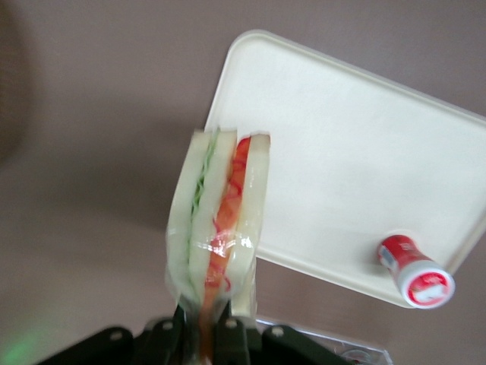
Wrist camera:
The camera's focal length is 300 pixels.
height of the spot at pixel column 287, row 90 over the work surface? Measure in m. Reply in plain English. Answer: Relative to the work surface, the height of the spot at pixel column 287, row 90 is 0.000 meters.
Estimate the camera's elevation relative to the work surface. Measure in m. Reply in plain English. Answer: The lens's height over the work surface is 0.372 meters.
